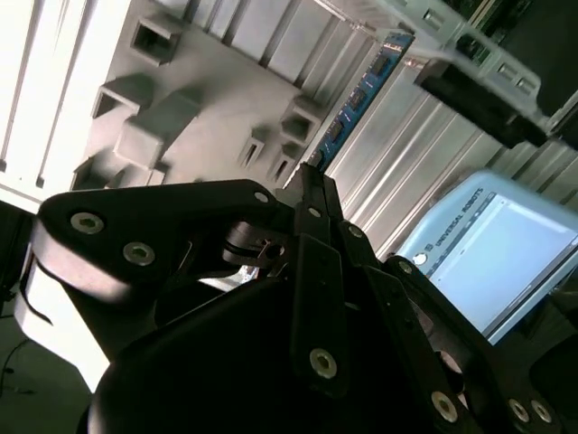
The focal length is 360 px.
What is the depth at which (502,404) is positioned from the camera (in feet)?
0.272

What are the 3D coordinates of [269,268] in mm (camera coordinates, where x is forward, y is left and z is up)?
(116, 6, -18)

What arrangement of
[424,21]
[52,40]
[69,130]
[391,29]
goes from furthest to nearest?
[69,130], [52,40], [391,29], [424,21]

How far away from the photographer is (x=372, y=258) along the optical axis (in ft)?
0.397

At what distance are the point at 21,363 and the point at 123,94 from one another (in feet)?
5.797

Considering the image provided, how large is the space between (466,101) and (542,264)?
0.338 m

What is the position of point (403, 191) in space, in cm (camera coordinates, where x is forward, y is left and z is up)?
(42.3, -13.6, 2.7)

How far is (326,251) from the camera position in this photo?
0.332 feet

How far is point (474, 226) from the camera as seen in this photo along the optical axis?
40.6cm

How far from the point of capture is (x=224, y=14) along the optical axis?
1.076ft

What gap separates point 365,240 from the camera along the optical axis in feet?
0.429

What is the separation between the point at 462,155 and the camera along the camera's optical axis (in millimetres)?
404

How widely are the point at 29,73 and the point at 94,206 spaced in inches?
14.36

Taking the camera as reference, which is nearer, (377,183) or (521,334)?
(377,183)

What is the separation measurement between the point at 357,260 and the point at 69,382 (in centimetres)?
197.3

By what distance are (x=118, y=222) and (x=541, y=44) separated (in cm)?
35.0

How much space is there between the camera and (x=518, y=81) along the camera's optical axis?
199 millimetres

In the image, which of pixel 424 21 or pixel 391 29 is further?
pixel 391 29

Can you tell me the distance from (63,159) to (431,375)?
1.409 feet

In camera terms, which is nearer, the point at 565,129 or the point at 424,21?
the point at 424,21

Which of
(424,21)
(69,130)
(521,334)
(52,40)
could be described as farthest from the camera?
(521,334)

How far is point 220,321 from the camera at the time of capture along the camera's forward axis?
0.239 ft

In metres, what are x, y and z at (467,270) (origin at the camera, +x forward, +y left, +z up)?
(0.443, -0.223, -0.071)
